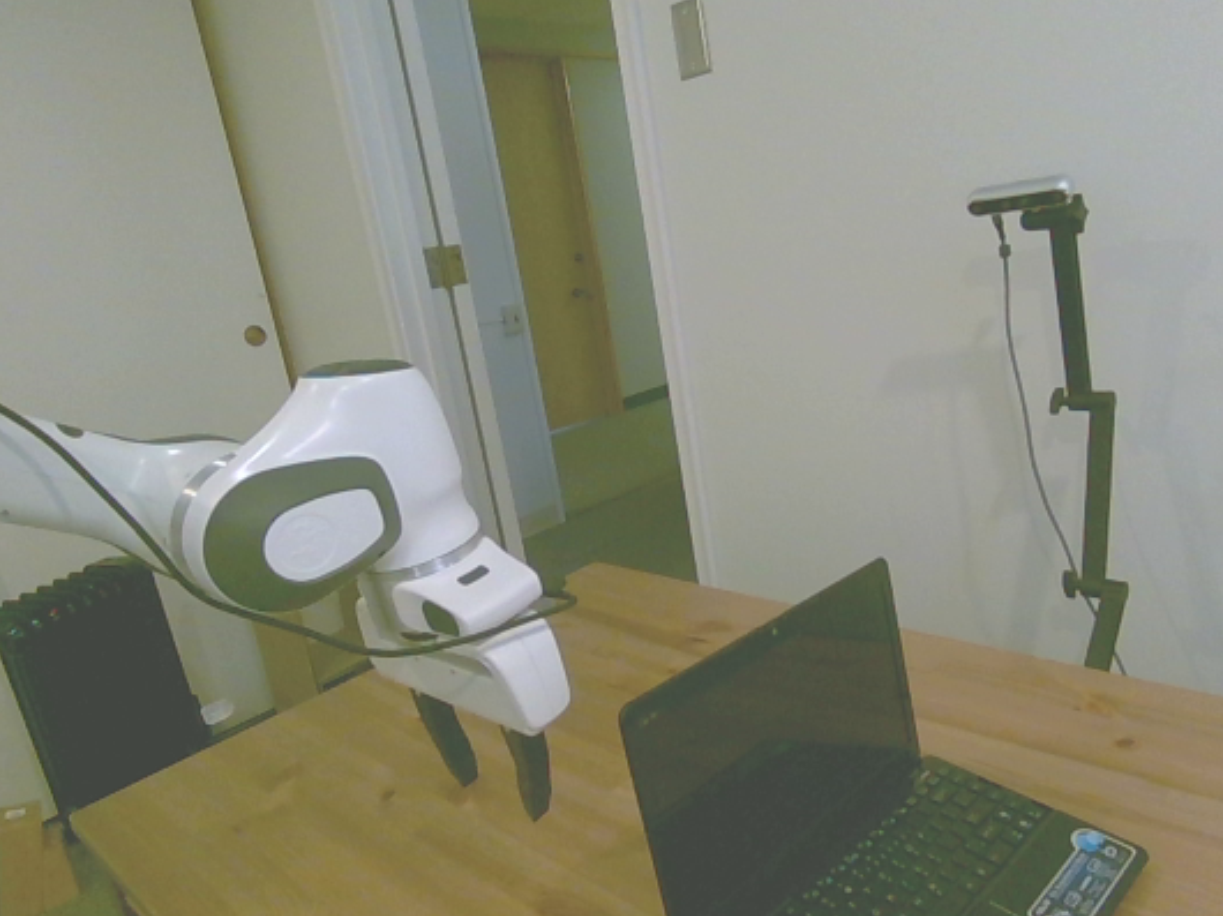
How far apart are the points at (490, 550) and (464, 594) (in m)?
0.050
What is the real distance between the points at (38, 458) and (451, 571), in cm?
23.6
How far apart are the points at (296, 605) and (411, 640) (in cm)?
11.3
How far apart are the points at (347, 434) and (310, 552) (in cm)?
7.5
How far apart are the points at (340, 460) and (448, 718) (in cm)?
26.3
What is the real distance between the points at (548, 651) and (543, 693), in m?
0.027
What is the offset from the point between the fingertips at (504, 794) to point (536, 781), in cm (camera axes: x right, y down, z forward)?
3.5, -2.6, -4.4
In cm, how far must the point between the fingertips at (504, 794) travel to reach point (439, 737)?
6.7
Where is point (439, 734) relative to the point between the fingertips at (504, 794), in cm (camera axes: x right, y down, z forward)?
-5.1, -4.6, 0.2
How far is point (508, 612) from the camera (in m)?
0.587
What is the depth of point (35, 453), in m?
0.511
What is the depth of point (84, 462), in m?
0.534
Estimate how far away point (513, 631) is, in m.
0.592
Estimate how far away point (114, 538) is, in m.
0.555
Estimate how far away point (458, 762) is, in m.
0.716
